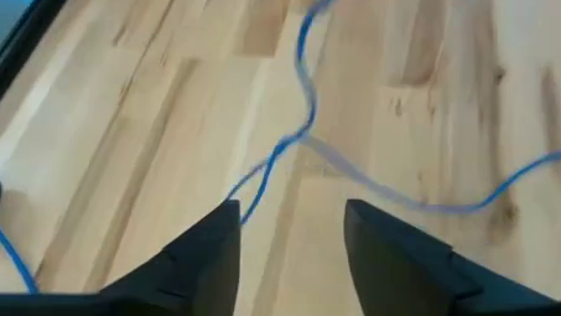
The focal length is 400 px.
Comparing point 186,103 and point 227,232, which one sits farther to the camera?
point 186,103

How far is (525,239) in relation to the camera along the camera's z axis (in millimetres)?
234

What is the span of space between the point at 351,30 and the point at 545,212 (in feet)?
0.637

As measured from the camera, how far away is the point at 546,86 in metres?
0.281

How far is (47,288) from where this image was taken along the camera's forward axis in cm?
26.8

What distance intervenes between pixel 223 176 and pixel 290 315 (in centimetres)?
10.6

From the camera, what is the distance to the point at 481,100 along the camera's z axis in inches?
11.17

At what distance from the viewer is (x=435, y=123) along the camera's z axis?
0.281m

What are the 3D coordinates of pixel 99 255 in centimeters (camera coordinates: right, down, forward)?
(-12.8, 6.9, 27.3)

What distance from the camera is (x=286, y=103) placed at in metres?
0.312

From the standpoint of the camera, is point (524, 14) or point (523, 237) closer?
point (523, 237)

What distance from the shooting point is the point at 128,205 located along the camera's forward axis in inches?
11.46

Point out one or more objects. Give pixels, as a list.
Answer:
- cord (311, 107)

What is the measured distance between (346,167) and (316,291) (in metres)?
0.084

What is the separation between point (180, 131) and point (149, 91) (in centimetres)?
6.0

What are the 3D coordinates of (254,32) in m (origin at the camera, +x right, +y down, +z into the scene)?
(-0.024, -0.113, 0.361)

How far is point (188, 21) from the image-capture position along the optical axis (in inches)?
15.17

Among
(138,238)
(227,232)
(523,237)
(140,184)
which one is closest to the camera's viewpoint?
(227,232)
